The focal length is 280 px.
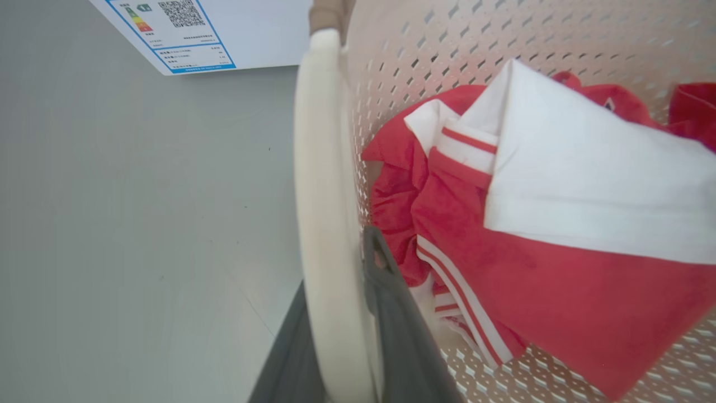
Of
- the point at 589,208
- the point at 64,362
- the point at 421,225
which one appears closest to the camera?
the point at 589,208

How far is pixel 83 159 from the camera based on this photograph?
220mm

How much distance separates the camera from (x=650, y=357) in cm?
11.8

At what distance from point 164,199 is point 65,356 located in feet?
0.500

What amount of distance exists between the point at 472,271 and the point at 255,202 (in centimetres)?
16.2

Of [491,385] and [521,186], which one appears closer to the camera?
[521,186]

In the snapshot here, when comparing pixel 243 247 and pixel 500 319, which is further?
pixel 243 247

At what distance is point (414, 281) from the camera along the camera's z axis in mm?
177

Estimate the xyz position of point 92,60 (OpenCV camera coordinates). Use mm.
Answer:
(-225, -113, 225)

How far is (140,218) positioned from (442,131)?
0.235 metres

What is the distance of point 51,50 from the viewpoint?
0.226 meters

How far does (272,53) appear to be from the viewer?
20.9 cm

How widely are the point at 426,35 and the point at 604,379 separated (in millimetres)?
187

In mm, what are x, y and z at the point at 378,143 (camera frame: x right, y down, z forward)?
(16, -32, 179)

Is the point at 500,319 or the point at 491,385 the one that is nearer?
the point at 500,319

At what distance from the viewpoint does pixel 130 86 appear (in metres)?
0.223

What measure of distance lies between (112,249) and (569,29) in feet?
1.157

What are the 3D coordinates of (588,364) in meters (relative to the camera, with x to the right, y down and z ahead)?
(0.107, 0.079, 0.120)

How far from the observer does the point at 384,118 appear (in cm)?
18.1

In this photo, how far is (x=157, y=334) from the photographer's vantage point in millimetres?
209

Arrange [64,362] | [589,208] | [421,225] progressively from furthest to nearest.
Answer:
[64,362]
[421,225]
[589,208]

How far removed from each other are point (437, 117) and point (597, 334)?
0.427ft

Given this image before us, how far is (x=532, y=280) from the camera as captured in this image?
123 millimetres
